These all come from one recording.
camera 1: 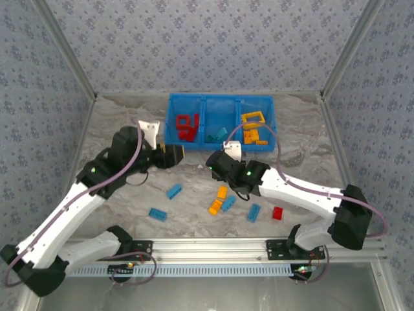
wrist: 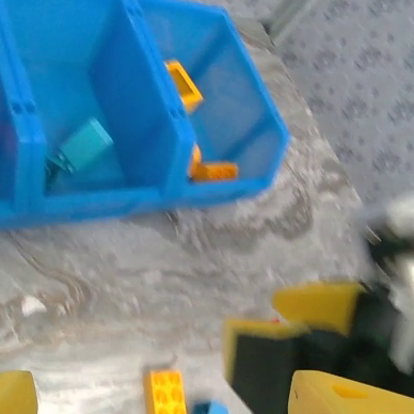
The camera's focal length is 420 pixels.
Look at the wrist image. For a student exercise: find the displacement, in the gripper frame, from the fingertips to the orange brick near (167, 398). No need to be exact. Right: 6 millimeters / down: 229 millimeters / forward: 215 millimeters
